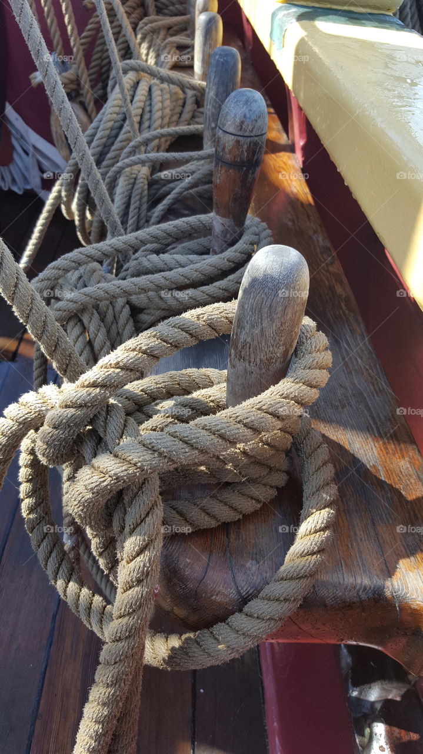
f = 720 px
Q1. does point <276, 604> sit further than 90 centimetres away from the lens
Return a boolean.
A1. False

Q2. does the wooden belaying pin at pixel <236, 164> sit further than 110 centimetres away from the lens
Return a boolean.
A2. False

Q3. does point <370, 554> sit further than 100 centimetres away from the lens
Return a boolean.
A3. False

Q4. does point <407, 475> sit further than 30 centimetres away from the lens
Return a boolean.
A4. True

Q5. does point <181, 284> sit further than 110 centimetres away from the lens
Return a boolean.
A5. False

